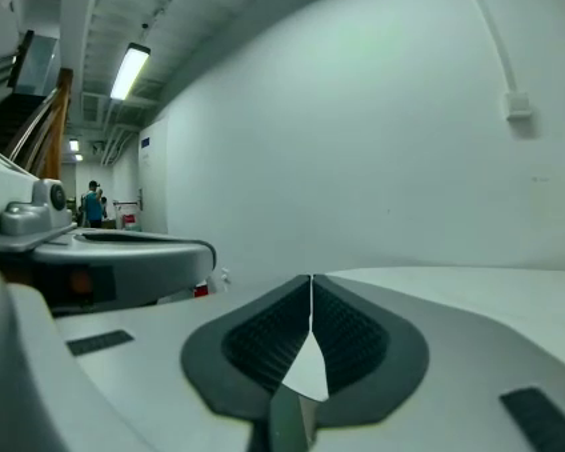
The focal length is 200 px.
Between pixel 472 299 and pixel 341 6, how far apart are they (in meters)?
1.420

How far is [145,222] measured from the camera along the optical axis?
306.9 centimetres

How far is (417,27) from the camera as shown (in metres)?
0.458

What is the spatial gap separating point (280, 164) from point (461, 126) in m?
0.896

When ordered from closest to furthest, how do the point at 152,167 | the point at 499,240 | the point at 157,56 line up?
the point at 499,240 < the point at 157,56 < the point at 152,167

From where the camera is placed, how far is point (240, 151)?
1.314 m

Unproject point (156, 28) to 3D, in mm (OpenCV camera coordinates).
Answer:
(-1324, -1747, 1229)

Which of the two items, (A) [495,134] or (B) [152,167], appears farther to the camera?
(B) [152,167]

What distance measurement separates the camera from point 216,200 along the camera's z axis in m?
1.608

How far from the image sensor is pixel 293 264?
1165 millimetres

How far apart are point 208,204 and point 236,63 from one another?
1.165 m

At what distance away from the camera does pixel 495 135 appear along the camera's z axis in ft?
1.371

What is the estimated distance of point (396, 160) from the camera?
0.689 metres

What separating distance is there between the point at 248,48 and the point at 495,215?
1757 mm

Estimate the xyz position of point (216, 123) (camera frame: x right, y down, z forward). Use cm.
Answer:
(-55.8, -79.7, 147.5)

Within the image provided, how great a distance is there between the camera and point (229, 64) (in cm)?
127.9

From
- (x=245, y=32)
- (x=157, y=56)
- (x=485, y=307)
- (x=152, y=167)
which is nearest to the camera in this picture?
(x=485, y=307)

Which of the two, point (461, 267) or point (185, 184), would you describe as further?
point (185, 184)

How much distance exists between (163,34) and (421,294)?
8.996 ft

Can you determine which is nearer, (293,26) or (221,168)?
(293,26)

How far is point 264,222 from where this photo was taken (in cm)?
126.4

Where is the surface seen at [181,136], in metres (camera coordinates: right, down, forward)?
(-1.107, -0.895, 1.948)

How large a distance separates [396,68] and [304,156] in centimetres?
60.6
